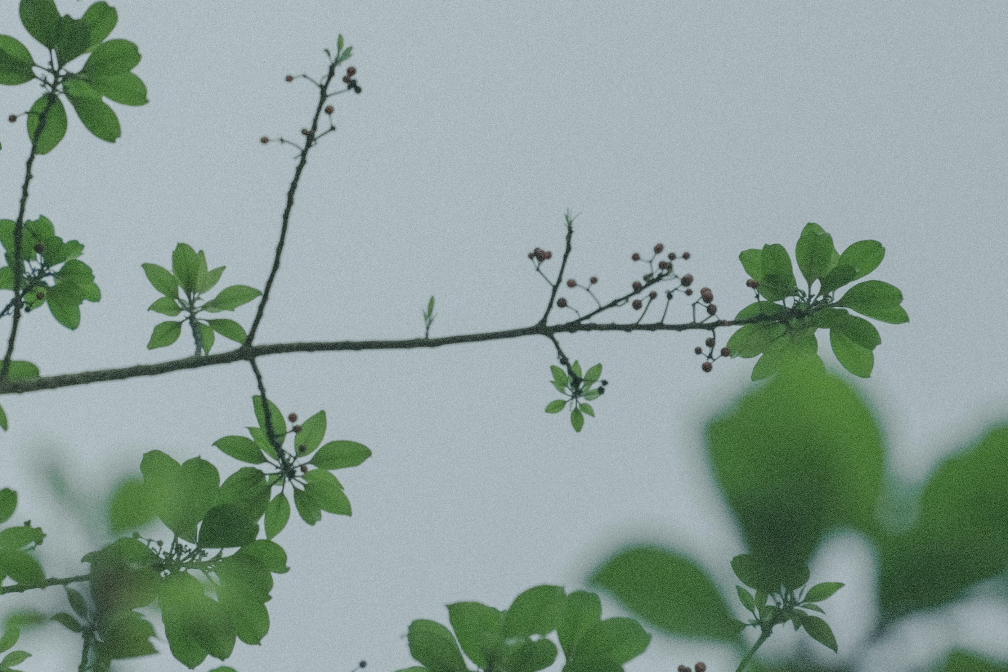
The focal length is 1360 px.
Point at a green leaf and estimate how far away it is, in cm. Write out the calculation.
Position in the image: (797, 465)
Opposite edges: (778, 572), (814, 372)
Span in pixels = sqrt((814 - 778)**2 + (572 - 372)**2) = 203 px
Real span ~ 6.8 cm
Distance from the camera = focal length * real span / span in pixels = 1360 * 6.8 / 203 = 45.6 cm
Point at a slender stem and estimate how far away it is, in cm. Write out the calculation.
Position in the image: (20, 234)
Opposite edges: (2, 379), (54, 76)
Span in pixels = sqrt((54 - 2)**2 + (379 - 76)**2) = 307 px
Real span ~ 23.9 cm
Distance from the camera = focal length * real span / span in pixels = 1360 * 23.9 / 307 = 105.9 cm
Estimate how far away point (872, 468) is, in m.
0.45
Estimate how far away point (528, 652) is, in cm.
91.1
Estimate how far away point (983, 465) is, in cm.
44.1
